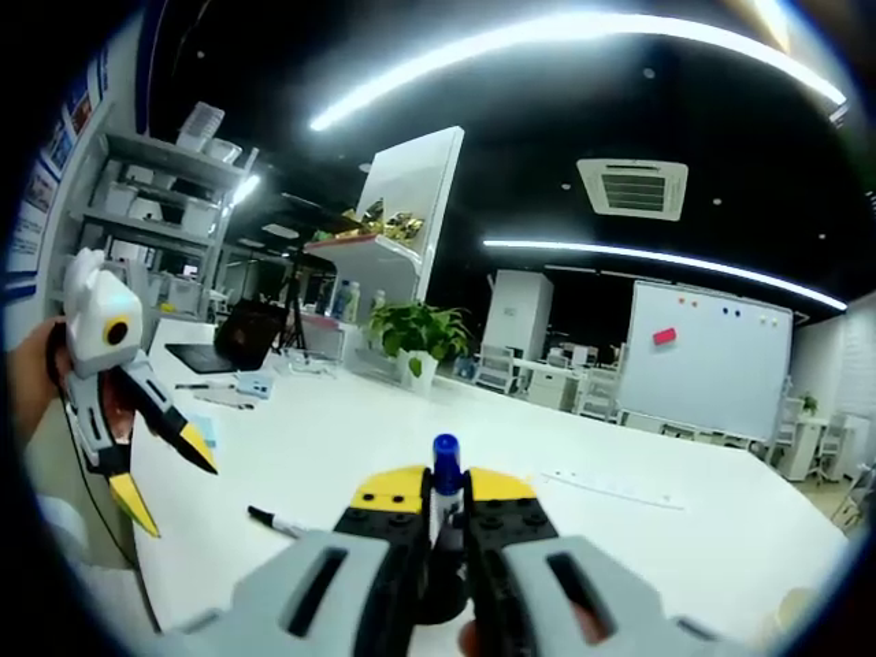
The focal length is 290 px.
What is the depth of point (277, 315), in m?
0.790
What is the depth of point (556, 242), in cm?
397.3
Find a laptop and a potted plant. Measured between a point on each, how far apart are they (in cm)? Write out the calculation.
Laptop: at (244, 338), depth ~ 73.1 cm
Potted plant: at (418, 334), depth ~ 92.2 cm
Difference across the image ~ 54.0 cm
Depth difference = 92.2 - 73.1 = 19.1 cm
Distance = sqrt(difference across the image**2 + depth difference**2) = sqrt(54.0**2 + 19.1**2) = 57.3 cm
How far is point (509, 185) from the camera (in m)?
2.919
